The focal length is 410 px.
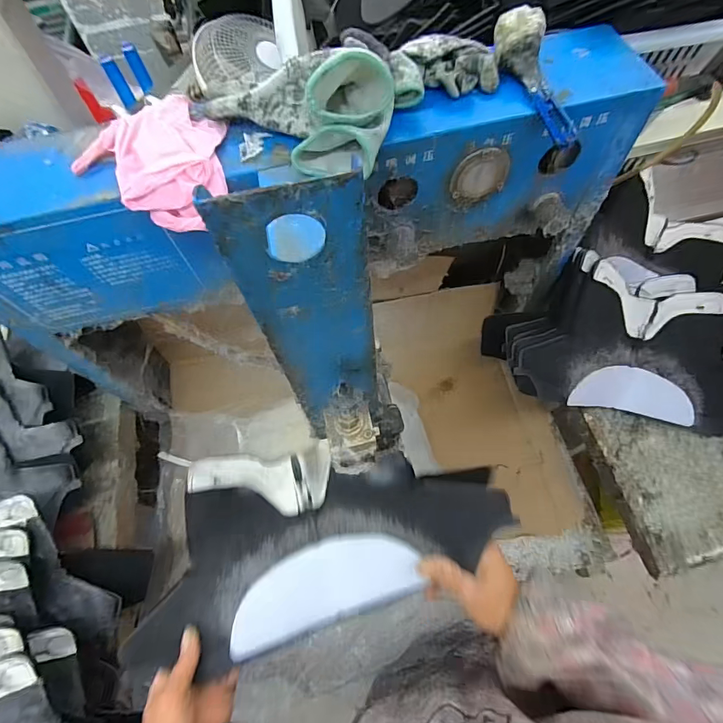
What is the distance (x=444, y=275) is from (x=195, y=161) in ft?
1.307

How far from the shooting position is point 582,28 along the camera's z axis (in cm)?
41.0

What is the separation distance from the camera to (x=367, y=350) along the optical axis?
256 millimetres

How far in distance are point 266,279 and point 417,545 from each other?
1.016 ft

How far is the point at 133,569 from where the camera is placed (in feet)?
1.753

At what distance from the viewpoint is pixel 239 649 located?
1.196ft

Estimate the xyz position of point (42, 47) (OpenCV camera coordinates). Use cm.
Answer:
(-58.1, -57.3, 75.3)

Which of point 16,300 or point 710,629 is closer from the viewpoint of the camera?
point 16,300

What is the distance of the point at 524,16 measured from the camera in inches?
13.81

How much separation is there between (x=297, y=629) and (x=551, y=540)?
413mm

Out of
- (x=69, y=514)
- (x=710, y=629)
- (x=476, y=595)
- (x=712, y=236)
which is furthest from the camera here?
(x=710, y=629)

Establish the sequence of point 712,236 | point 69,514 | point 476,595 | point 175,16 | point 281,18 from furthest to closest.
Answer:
point 175,16 → point 712,236 → point 69,514 → point 281,18 → point 476,595

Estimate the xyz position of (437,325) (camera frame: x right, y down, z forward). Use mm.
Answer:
(135, -65, 732)

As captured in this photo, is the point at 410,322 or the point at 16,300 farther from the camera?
the point at 410,322

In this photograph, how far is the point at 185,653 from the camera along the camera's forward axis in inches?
14.56

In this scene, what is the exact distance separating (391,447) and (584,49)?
1.366 feet

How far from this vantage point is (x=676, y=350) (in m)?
0.581

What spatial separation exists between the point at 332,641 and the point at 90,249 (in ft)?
1.852

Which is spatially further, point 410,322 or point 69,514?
point 410,322

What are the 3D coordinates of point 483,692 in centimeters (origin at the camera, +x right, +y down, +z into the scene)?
(10.8, 29.2, 36.4)

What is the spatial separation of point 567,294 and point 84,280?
22.38 inches

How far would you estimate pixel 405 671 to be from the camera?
55.4 cm

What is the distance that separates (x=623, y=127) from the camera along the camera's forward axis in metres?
0.390
